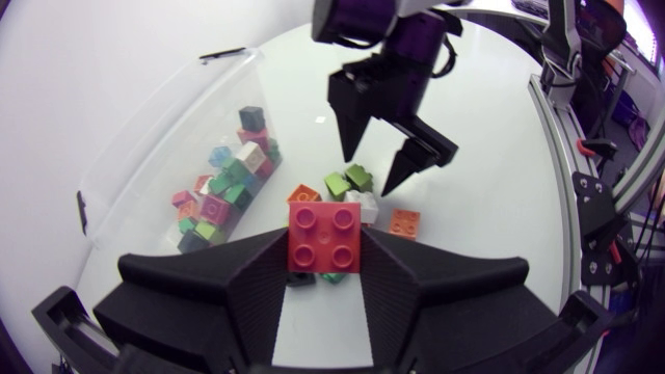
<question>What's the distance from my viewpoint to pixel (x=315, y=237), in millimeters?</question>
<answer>Its depth is about 102 mm.</answer>
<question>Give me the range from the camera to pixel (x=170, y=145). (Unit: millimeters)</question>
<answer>Pixel (x=170, y=145) sits about 178 mm away.</answer>
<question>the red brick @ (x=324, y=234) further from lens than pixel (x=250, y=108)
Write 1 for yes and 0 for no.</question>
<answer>0</answer>
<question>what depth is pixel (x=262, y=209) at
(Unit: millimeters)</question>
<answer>Depth: 324 mm.</answer>
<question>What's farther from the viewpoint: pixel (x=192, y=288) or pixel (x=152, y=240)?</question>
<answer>Looks like pixel (x=152, y=240).</answer>
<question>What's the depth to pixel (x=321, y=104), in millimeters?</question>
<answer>About 446 mm.</answer>
